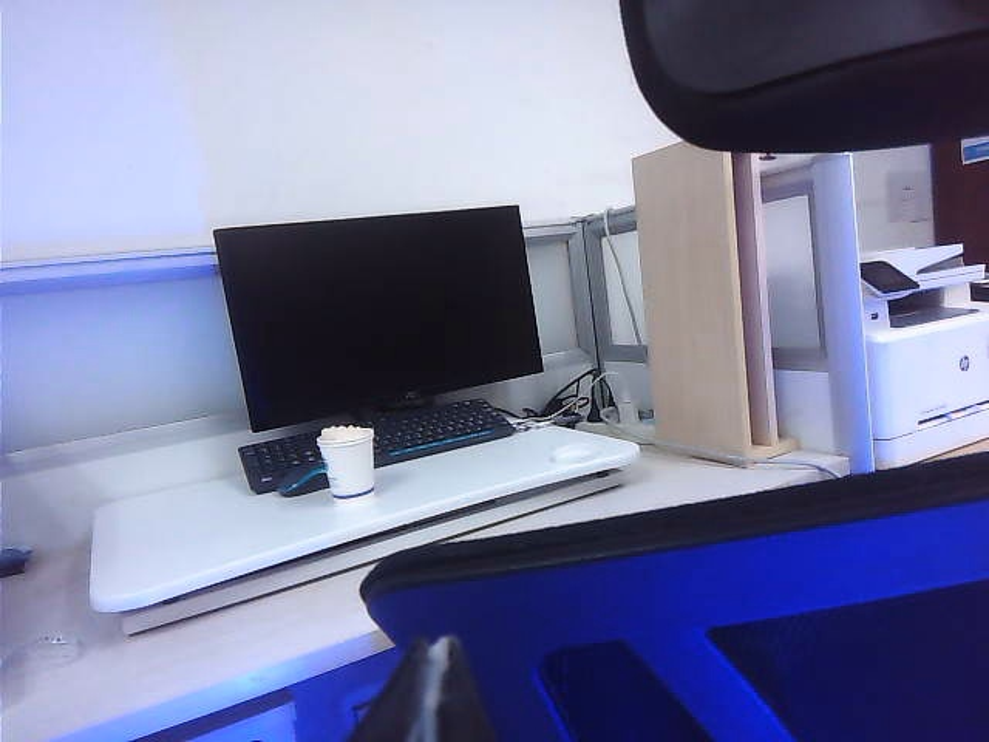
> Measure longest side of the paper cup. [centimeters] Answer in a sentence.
At its longest, the paper cup measures roughly 9.3 centimeters.
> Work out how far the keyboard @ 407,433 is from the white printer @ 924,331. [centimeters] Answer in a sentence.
The keyboard @ 407,433 and the white printer @ 924,331 are 80.5 centimeters apart.
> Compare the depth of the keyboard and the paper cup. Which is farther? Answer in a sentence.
Measured from the camera, the farther of the keyboard and the paper cup is the keyboard.
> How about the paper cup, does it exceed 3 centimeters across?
Yes.
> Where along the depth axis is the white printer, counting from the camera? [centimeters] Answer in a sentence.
The white printer sits 104.7 centimeters from the camera.
